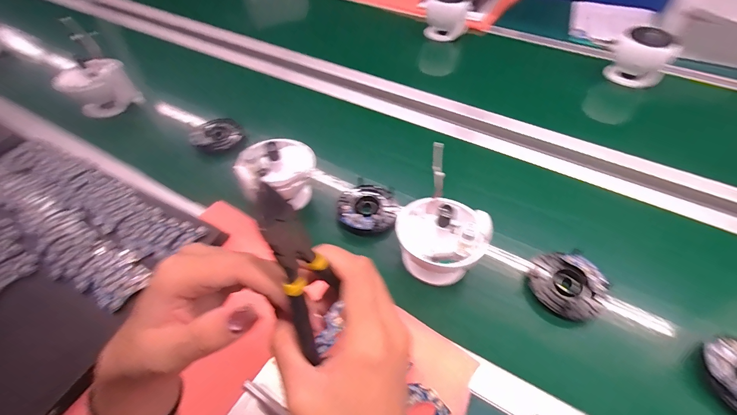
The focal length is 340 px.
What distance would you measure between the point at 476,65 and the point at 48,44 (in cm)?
115.2

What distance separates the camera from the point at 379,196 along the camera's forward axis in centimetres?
59.1

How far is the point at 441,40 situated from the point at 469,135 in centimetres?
29.2

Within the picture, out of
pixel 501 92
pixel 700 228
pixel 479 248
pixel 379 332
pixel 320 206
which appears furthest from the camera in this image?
pixel 501 92

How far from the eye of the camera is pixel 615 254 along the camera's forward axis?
3.099 ft

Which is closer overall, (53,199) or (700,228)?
(53,199)

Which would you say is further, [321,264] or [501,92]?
[501,92]

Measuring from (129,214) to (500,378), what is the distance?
0.584m

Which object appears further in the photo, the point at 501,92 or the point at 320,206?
the point at 501,92

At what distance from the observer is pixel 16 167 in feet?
1.974

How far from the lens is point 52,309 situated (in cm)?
46.0

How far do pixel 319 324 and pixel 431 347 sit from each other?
280 mm

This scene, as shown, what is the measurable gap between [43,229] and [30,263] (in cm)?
6.9

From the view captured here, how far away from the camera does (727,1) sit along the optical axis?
878 mm

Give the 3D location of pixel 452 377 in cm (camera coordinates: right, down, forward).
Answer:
(10.2, 20.8, 41.3)

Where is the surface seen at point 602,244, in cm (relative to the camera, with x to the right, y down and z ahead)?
(66.9, 10.5, 96.6)

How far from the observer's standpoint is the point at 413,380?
399 mm

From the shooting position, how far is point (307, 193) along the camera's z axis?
58.3cm

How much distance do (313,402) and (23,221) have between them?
629mm

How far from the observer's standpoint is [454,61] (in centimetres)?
103.1

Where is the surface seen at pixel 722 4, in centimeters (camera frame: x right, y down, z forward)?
(92.4, -53.1, 88.4)

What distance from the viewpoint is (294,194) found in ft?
1.865

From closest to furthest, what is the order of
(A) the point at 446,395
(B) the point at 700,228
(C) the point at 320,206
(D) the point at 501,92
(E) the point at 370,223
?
(A) the point at 446,395
(E) the point at 370,223
(C) the point at 320,206
(B) the point at 700,228
(D) the point at 501,92
